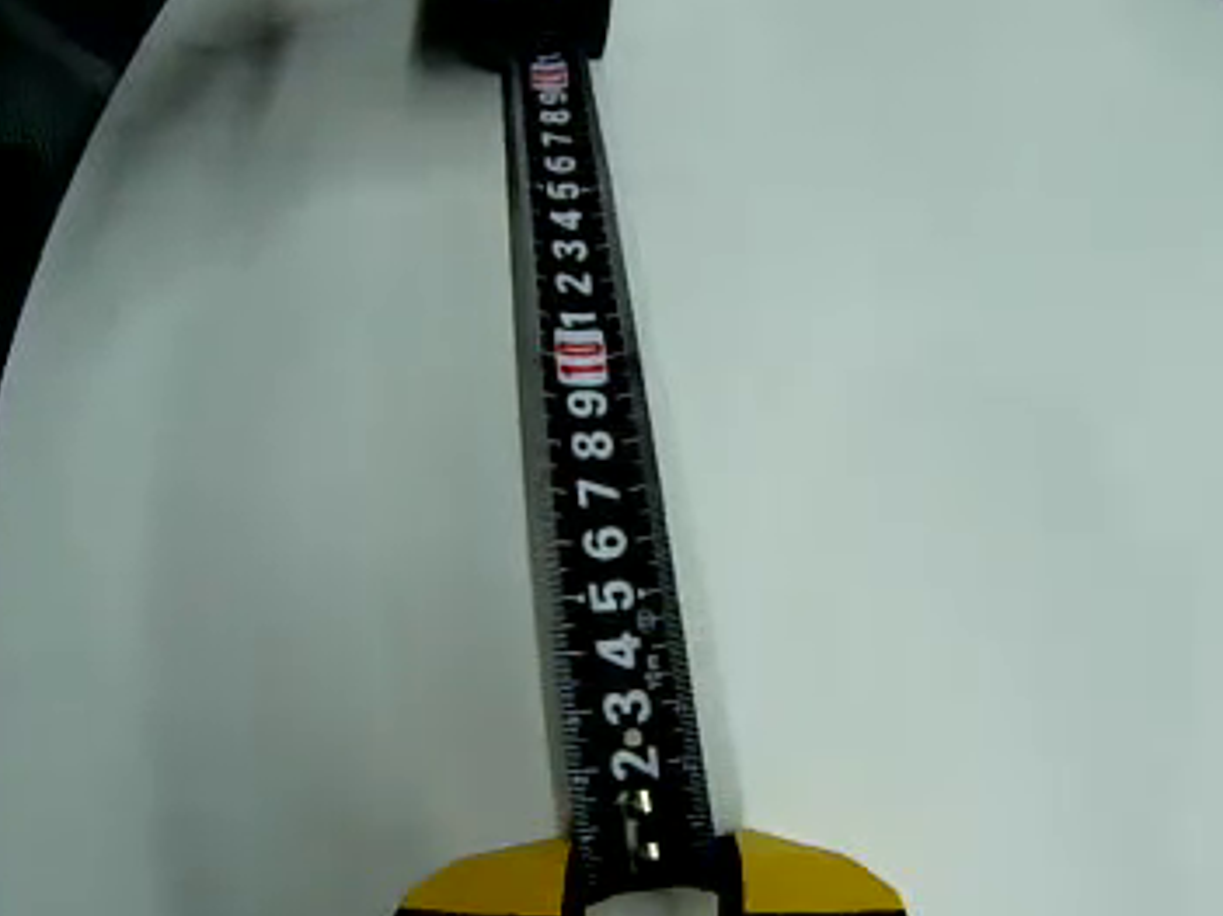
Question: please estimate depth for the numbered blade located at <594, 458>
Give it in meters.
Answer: I'd estimate 0.133 meters.

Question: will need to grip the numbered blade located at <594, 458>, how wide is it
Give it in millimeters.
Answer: I'd estimate 21 millimeters.

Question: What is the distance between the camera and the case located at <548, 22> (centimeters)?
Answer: That's 19.3 centimeters.

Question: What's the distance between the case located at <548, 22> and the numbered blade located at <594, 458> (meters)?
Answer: Estimated: 0.149 meters.

